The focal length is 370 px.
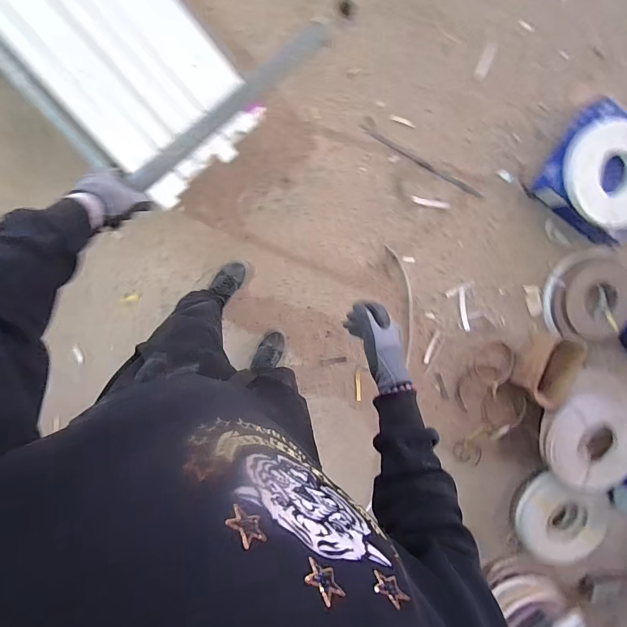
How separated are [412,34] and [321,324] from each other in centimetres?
119.2

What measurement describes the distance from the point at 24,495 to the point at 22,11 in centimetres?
139.8

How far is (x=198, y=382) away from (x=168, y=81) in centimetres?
104.0

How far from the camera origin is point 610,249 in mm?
1614

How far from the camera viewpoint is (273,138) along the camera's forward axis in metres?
1.423

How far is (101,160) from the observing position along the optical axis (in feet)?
3.645

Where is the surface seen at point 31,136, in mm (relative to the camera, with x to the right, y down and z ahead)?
(-978, -617, 1274)

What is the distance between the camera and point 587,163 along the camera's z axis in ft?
4.920

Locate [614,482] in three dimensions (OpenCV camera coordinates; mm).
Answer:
(1357, 763, 1650)

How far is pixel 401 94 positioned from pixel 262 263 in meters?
0.879

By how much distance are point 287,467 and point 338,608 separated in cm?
13.1

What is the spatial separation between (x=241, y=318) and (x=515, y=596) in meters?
1.731

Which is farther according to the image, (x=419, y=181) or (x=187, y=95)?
(x=419, y=181)

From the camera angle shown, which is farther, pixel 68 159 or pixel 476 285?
pixel 476 285

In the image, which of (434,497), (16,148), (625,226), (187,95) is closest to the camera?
(434,497)

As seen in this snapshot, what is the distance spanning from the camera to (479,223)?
1.589m

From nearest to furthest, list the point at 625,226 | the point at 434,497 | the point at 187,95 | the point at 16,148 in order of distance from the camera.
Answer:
the point at 434,497, the point at 187,95, the point at 16,148, the point at 625,226

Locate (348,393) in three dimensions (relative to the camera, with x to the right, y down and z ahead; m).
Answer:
(0.150, 0.345, 1.577)

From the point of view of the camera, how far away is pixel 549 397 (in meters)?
1.573

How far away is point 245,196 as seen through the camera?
1422mm

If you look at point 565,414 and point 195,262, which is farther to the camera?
point 565,414

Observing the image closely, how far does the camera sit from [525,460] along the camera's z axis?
1655 mm

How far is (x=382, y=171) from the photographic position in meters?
1.486
